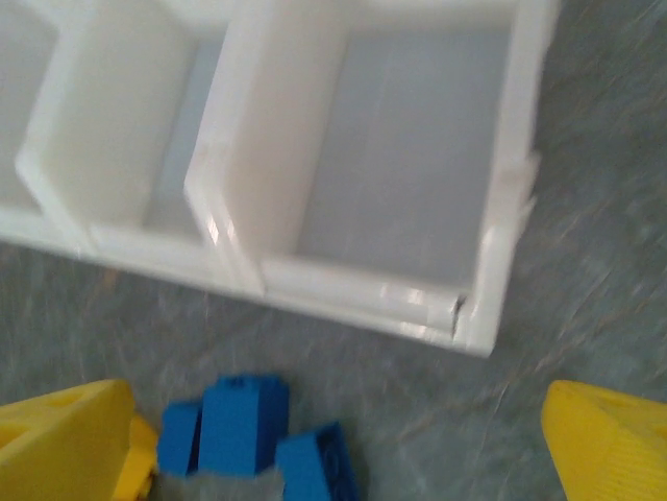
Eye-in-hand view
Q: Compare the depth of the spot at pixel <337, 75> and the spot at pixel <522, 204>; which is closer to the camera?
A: It looks like the spot at pixel <522, 204> is nearer.
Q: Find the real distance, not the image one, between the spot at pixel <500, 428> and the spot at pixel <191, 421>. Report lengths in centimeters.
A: That's roughly 14.7 cm.
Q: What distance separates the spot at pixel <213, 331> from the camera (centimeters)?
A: 24.4 cm from the camera.
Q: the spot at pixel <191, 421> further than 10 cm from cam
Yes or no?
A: yes
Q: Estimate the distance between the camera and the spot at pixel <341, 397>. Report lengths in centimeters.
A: It's 20.9 cm away.
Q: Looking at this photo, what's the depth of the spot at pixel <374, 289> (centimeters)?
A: 16.8 cm from the camera.
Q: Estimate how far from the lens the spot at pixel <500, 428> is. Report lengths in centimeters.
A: 18.0 cm.
